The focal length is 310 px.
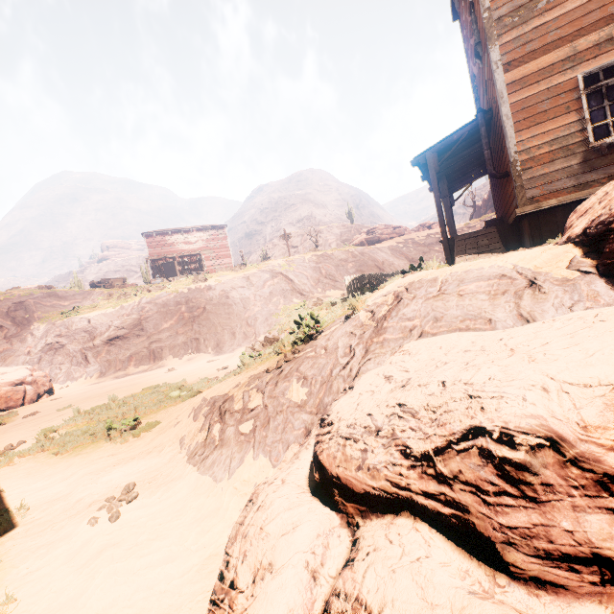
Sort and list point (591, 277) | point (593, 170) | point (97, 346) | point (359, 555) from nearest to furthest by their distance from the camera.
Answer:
point (359, 555), point (591, 277), point (593, 170), point (97, 346)

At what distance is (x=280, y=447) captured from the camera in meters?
4.11

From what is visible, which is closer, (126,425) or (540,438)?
(540,438)

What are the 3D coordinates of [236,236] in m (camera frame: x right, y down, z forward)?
(-17.60, -17.60, 76.62)

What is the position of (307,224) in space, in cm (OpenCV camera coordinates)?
(10, -1772, 6556)

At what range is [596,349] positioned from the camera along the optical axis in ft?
5.87

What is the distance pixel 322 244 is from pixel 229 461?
4961 centimetres

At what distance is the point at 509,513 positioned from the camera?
1.32 m

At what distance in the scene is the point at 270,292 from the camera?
24.6m

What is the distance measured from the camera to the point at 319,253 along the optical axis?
97.6ft

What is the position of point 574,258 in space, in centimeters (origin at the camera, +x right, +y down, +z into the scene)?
(300, -54, 345)

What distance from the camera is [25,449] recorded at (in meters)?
7.36

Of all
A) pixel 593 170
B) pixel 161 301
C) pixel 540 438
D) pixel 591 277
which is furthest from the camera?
pixel 161 301

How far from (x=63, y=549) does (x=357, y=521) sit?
3.93 metres

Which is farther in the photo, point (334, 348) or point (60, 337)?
point (60, 337)

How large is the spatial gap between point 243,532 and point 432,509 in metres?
1.44

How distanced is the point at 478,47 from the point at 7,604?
13.6 m

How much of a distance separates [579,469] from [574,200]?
7413 mm

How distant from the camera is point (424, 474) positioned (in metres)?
1.67

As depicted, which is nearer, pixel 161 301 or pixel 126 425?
pixel 126 425

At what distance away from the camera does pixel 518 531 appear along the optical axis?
4.23 feet

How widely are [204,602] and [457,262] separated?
7.92 m

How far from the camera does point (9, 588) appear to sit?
3.21 metres
